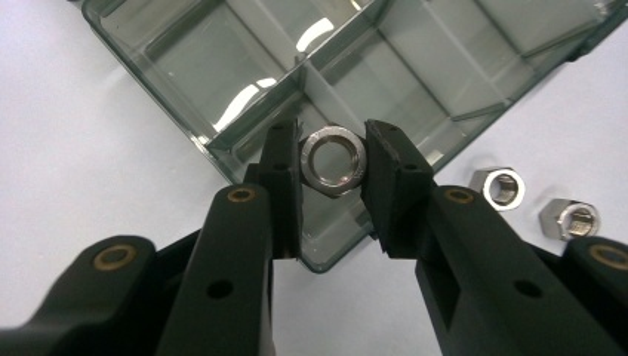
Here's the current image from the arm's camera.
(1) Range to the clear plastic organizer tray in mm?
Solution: 141
